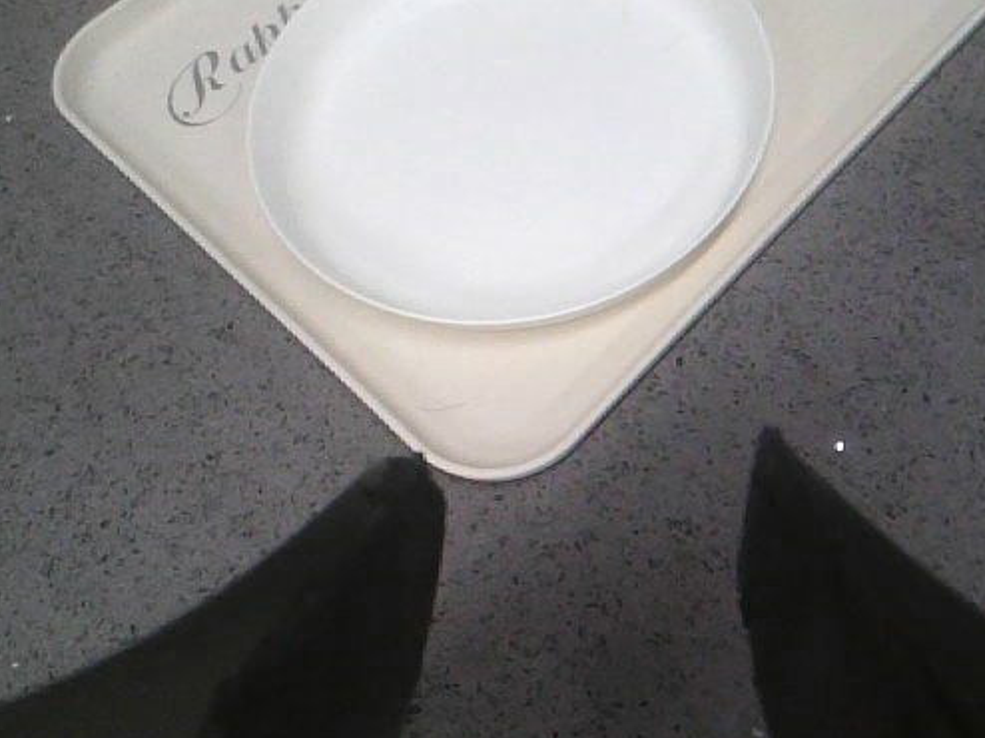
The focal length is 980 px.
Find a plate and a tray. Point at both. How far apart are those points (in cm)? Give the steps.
Plate: pixel (513, 116), depth ≈ 35.8 cm
Tray: pixel (154, 78), depth ≈ 38.6 cm
Offset in the image plane ≈ 14.4 cm
Depth offset = 38.6 - 35.8 = 2.8 cm
Distance = sqrt(offset in the image plane^2 + depth offset^2) = sqrt(14.4^2 + 2.8^2) = 14.7 cm
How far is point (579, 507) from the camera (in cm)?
28.8
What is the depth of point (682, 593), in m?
0.274
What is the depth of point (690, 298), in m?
0.315
